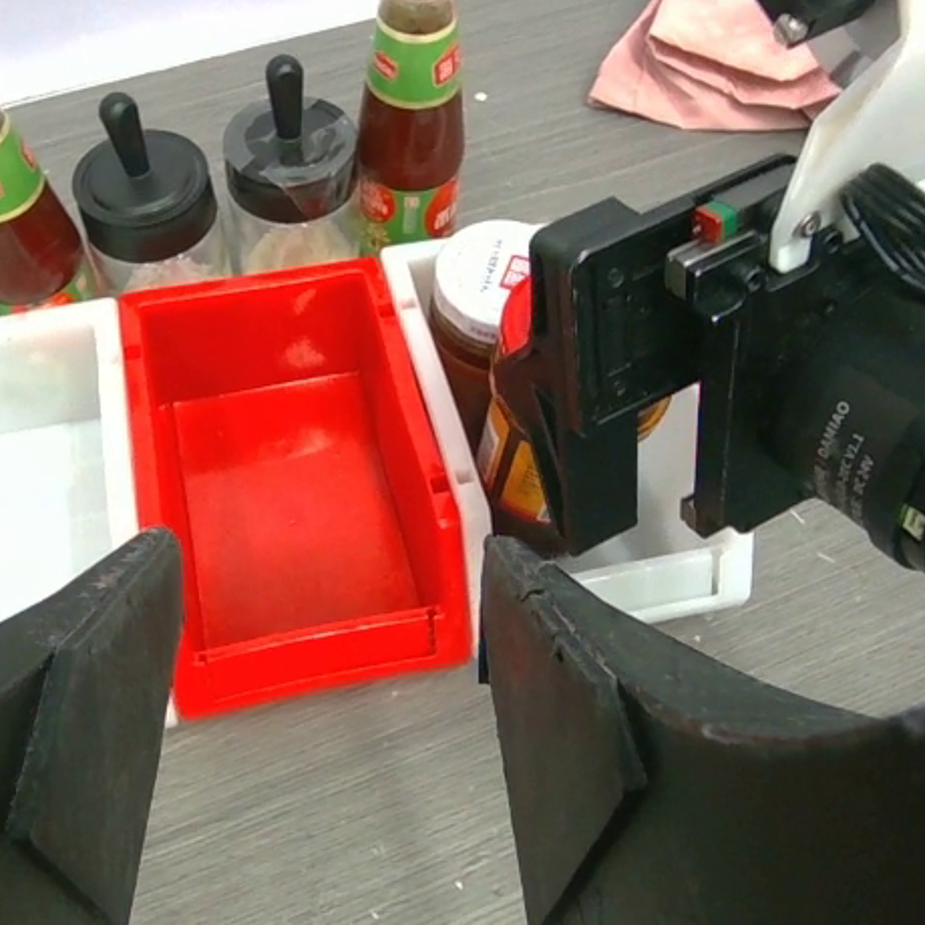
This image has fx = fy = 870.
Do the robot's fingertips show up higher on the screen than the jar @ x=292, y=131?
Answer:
no
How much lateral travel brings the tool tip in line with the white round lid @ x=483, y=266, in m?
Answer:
right 0.062 m
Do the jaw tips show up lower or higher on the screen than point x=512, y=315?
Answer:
lower
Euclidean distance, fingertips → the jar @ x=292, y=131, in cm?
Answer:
28.8 cm
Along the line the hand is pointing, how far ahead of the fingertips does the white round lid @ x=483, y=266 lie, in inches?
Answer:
8.3 in
